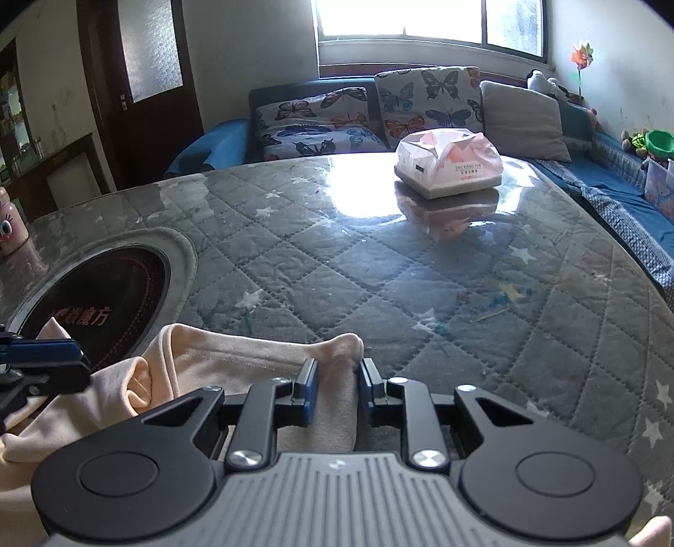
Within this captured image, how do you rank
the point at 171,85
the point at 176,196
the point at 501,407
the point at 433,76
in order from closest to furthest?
1. the point at 501,407
2. the point at 176,196
3. the point at 433,76
4. the point at 171,85

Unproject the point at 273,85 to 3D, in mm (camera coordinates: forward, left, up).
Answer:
(1535, 373, 1213)

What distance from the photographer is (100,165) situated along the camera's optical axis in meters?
1.71

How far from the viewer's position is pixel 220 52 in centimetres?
137.1

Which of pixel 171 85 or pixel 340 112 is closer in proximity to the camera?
pixel 340 112

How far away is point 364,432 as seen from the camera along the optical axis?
0.13 meters

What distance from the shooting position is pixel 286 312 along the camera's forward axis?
0.22 metres

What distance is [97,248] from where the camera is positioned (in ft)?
1.08

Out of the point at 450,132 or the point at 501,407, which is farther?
the point at 450,132

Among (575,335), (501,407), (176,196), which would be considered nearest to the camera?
(501,407)

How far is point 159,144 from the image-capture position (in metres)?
1.82

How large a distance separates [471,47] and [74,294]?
283.1 cm

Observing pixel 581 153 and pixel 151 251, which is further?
pixel 581 153

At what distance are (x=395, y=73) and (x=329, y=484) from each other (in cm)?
180.5

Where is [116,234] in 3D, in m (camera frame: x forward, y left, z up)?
(0.350, 0.306, 0.078)

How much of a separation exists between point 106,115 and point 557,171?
9.712ft

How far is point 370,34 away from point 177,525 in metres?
2.75

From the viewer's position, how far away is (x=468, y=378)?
0.17 meters

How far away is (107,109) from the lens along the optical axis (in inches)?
61.16

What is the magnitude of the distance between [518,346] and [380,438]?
4.40 inches

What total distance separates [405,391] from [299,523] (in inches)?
2.25

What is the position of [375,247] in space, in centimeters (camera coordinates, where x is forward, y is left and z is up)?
(26.7, -3.3, 3.7)

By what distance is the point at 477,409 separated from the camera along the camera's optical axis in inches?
2.82
